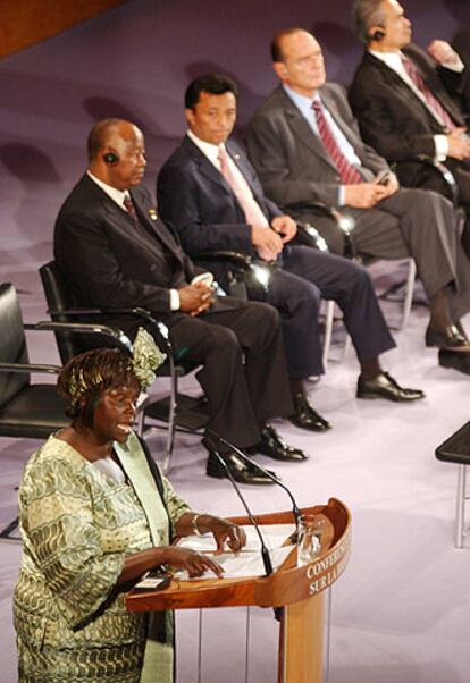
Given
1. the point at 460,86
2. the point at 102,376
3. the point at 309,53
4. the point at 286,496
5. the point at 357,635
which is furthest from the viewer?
the point at 460,86

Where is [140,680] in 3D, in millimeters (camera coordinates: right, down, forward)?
(-203, 726, 6645)

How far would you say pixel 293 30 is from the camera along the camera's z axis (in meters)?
13.9

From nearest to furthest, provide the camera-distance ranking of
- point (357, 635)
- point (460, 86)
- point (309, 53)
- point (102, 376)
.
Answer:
point (102, 376)
point (357, 635)
point (309, 53)
point (460, 86)

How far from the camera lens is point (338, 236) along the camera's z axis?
13.6 m

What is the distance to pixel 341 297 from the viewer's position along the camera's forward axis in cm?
1294

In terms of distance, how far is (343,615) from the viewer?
8.98 m

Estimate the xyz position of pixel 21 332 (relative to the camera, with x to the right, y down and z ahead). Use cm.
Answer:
(-72, -3, 1047)

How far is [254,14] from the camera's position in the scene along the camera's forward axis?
21562 mm

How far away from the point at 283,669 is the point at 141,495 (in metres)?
0.53

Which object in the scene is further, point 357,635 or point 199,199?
point 199,199

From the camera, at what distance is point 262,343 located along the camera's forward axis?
37.9ft

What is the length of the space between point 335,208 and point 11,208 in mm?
3948

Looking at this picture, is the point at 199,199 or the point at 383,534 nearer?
the point at 383,534

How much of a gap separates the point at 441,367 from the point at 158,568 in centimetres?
719

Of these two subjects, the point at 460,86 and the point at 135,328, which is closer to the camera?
the point at 135,328

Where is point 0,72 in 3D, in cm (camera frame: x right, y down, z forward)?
(-148, -170, 1956)

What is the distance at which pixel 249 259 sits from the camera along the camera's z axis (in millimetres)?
12211

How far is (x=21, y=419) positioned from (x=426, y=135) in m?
5.51

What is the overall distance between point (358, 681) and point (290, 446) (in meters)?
3.42

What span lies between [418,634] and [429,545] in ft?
3.98

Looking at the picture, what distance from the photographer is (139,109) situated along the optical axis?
63.8ft

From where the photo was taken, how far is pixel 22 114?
19.0m
